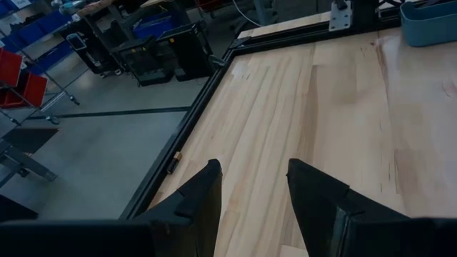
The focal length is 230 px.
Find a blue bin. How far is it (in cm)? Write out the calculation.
Pixel: (31, 33)
Endpoints: (21, 38), (39, 28)
Size in the image = sqrt((39 - 21)^2 + (38 - 28)^2) = 21 px
Physical size ≈ 35.2 cm
Depth = focal length * physical size / size in the image = 230 * 35.2 / 21 = 385.5 cm
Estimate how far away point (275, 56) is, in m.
0.65
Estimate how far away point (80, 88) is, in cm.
393.0
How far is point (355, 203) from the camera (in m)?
0.06
